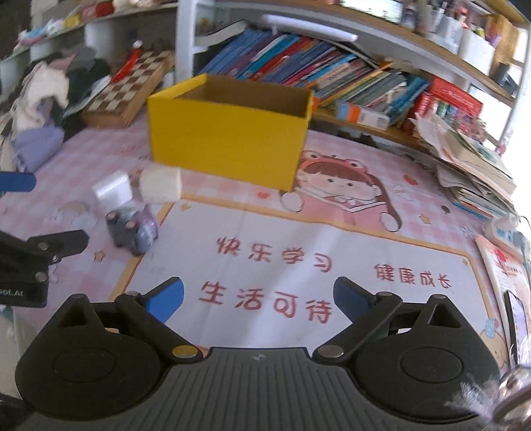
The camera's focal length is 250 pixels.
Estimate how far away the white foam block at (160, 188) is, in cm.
32.7
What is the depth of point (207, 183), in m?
0.366
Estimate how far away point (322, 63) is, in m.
0.532
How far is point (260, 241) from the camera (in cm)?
29.3
